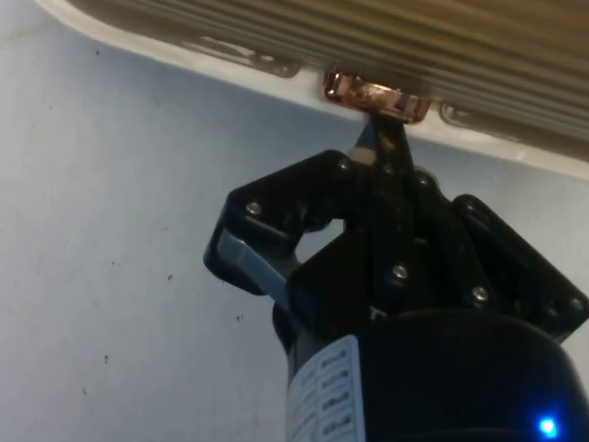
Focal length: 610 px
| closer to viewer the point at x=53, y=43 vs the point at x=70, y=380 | the point at x=53, y=43 |
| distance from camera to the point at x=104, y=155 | 40.1 cm |
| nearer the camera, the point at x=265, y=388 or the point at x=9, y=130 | the point at x=9, y=130 |
